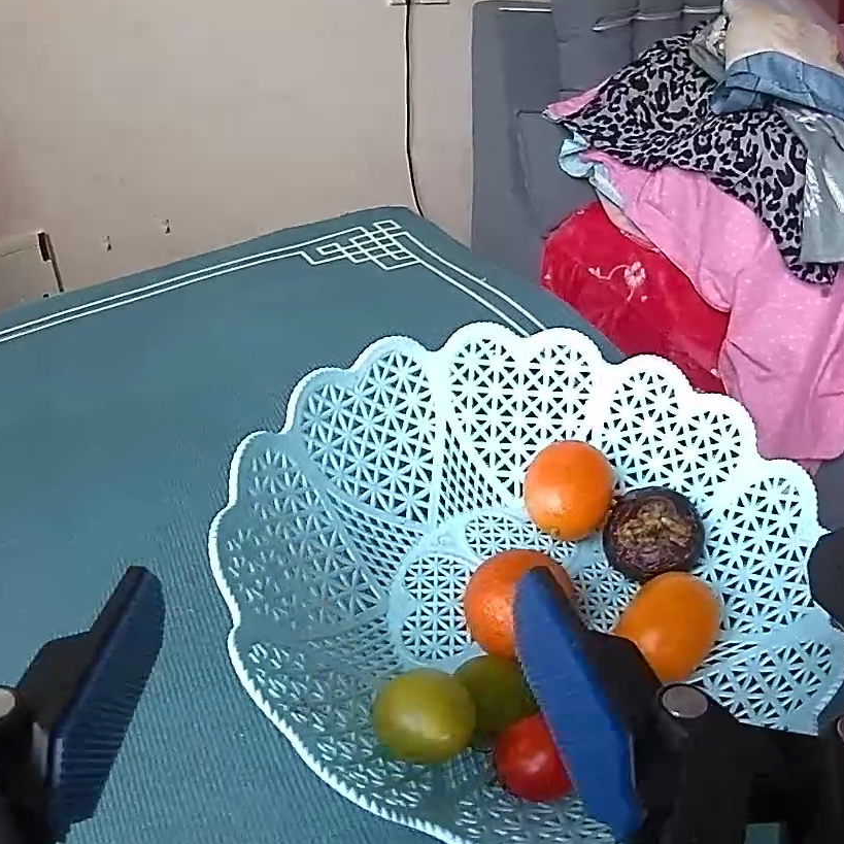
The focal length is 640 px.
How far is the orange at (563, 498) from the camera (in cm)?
25.7
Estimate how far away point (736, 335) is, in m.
1.020
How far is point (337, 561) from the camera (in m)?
0.230
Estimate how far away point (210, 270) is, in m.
0.455
